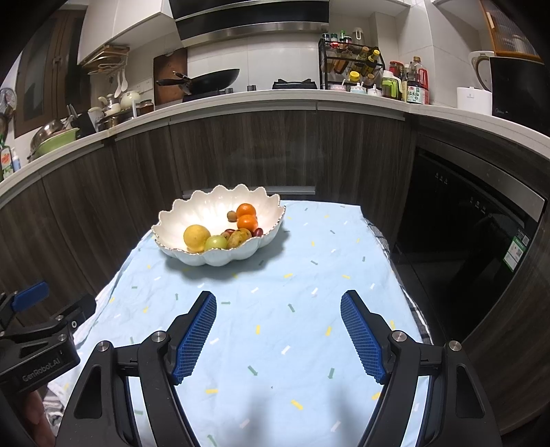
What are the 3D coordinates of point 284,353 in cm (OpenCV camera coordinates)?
(0.8, 14.6, 23.7)

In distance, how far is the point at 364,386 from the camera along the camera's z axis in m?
0.186

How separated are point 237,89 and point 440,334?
1.553 meters

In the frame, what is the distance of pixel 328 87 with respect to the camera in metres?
0.850

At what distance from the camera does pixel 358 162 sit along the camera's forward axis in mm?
743

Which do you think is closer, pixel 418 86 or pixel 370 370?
pixel 370 370

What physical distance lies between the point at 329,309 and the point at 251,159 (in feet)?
2.145

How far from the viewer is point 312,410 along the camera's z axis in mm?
170

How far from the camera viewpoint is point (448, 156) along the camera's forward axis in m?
0.445

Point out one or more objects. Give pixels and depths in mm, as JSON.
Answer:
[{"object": "brownish mango-like fruit", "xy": [239, 238], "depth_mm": 361}, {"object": "white scalloped bowl", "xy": [199, 213], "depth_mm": 509}, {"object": "yellow fruit", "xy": [196, 237], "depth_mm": 378}, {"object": "green fruit", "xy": [216, 242], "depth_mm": 369}, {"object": "light blue cloth", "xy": [292, 336], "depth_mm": 258}]

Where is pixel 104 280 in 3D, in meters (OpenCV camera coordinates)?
(-0.834, 0.207, 0.751)

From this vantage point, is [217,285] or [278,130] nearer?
[217,285]

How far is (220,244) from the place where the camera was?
1.209ft

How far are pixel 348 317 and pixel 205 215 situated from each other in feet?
1.566

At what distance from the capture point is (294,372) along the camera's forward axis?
214 mm

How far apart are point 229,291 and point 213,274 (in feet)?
0.172

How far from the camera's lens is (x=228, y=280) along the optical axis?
35.2 cm

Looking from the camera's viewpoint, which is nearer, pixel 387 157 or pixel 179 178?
pixel 387 157
